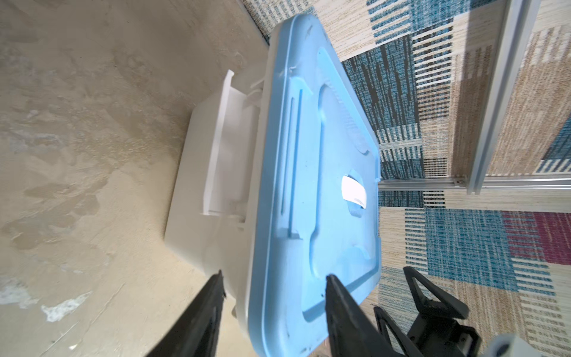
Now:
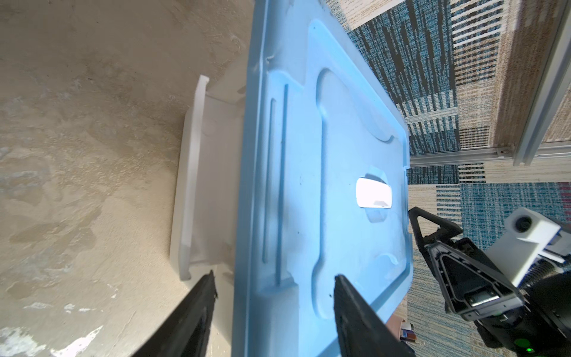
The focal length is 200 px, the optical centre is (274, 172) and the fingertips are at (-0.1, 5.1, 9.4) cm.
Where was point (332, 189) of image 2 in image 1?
[326, 177]
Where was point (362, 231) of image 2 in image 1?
[345, 220]
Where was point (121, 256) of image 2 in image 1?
[119, 226]
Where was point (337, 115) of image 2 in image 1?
[331, 122]
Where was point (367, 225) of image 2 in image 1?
[348, 215]
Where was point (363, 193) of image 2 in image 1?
[346, 188]
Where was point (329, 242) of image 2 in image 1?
[322, 218]
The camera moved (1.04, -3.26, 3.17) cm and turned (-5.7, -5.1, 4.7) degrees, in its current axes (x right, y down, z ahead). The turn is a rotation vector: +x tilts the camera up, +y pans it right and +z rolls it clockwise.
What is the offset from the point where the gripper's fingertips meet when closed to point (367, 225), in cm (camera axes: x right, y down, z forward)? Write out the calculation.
Match in image 1: (348, 215)
Lens distortion: small
Without the rotation = (348, 215) rotated by (5.7, 5.1, -4.7) degrees = (370, 189)
Parallax in y = 189 − 225 = -36 px
Pixels from centre = 189 − 172 = 17 px
Depth = (focal length × move down − pixels from centre × move ahead) ÷ parallax = (200 × (-3.26) − 17 × 3.17) ÷ (-36) = (-652 − 53.89) ÷ (-36) = -705.89 ÷ (-36) = 19.6 cm
Right of the camera ≈ 9.1 cm
Down from the camera ≈ 4.8 cm
Offset = (right, down, depth) − fingertips = (9.1, 4.8, 19.6) − (-0.1, 5.1, 9.4) = (9.2, -0.3, 10.2) cm
Would the fingertips close on that exact spot? no
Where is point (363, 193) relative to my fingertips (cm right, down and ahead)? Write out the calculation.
Match in image 1: (346, 188)
Lens distortion: small
Without the rotation = (346, 188) rotated by (5.7, 5.1, -4.7) degrees = (367, 161)
Parallax in y = 161 − 193 = -32 px
Pixels from centre = 161 − 172 = -11 px
Depth = (focal length × move down − pixels from centre × move ahead) ÷ parallax = (200 × (-3.26) − (-11) × 3.17) ÷ (-32) = (-652 − (-34.87)) ÷ (-32) = -617.13 ÷ (-32) = 19.3 cm
Right of the camera = (x − centre x) × depth ÷ focal length = (363 − 274) × 19.3 ÷ 200 = 8.6 cm
Down from the camera = (y − centre y) × depth ÷ focal length = (193 − 172) × 19.3 ÷ 200 = 2.0 cm
Offset = (right, down, depth) − fingertips = (8.6, 2.0, 19.3) − (-0.1, 5.1, 9.4) = (8.7, -3.1, 9.9) cm
Would the fingertips close on that exact spot? no
